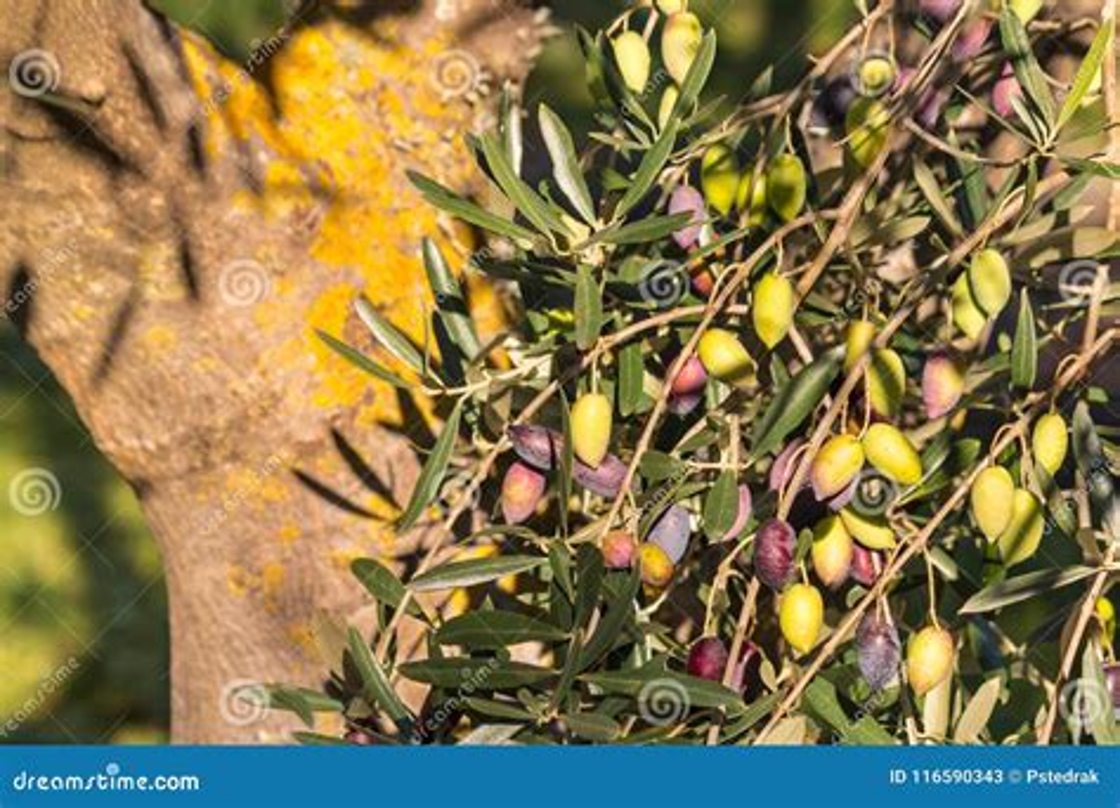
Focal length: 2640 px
**What's the span of the unripe olive at pixel (773, 308) along its longest direction? Roughly is fine.**
I'd say 2 centimeters.

**What's the camera's distance to the unripe olive at pixel (773, 308)? Roughly is fine.**
It's 76 centimeters away.

**3 centimeters of clearance, enough for the unripe olive at pixel (773, 308)? Write 1 for yes and 0 for no.**
1

